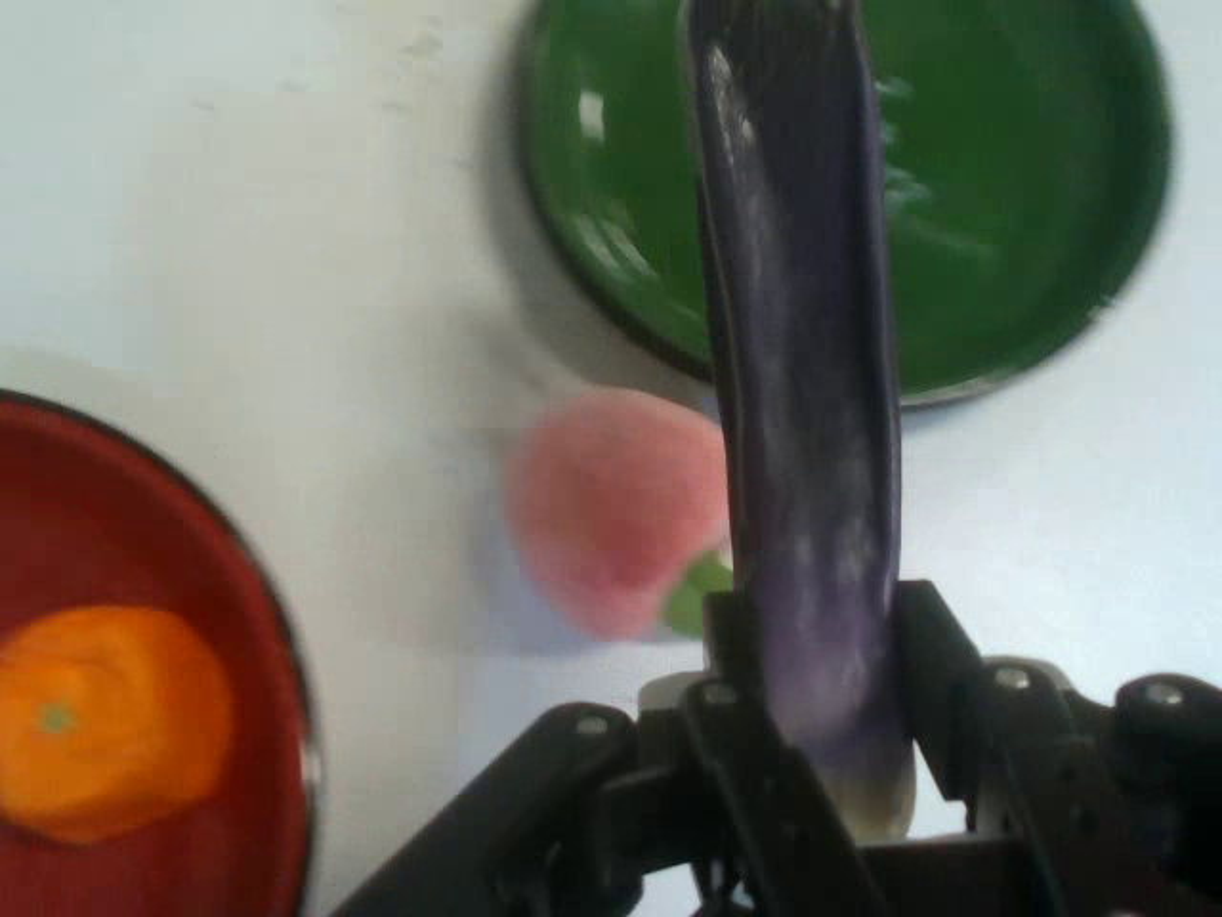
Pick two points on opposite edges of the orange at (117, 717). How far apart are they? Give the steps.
True size ~ 6.3 cm
Edge pixels: (117, 606), (117, 835)
Size in the image = 835 - 606 = 229 px
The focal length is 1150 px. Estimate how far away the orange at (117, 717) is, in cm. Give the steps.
Distance from the camera = focal length * true size / size in the image = 1150 * 6.3 / 229 = 31.6 cm
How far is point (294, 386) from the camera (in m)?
0.375
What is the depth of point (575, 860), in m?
0.123
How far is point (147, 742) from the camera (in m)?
0.297
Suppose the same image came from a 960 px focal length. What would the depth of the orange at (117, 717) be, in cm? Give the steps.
Distance from the camera = focal length * true size / size in the image = 960 * 6.3 / 229 = 26.4 cm
